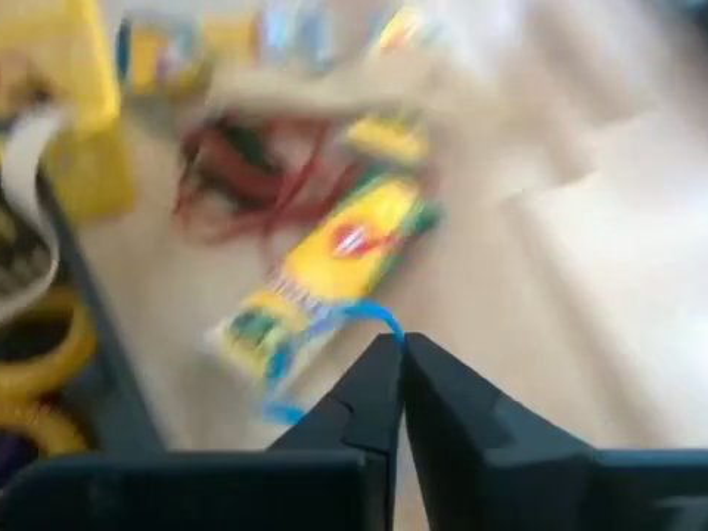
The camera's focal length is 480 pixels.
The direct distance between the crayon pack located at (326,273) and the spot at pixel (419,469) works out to 91 millimeters.
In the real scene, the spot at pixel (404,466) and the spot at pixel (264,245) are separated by 102 millimeters, point to point.
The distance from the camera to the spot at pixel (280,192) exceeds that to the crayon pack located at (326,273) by 27 millimeters.
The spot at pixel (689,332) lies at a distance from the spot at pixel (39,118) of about 244 millimeters.
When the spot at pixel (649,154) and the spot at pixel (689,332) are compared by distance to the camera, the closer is the spot at pixel (689,332).
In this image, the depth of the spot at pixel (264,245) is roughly 200 millimeters.
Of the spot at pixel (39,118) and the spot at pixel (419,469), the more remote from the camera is the spot at pixel (39,118).
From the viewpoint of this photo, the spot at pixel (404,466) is 161 millimeters away.
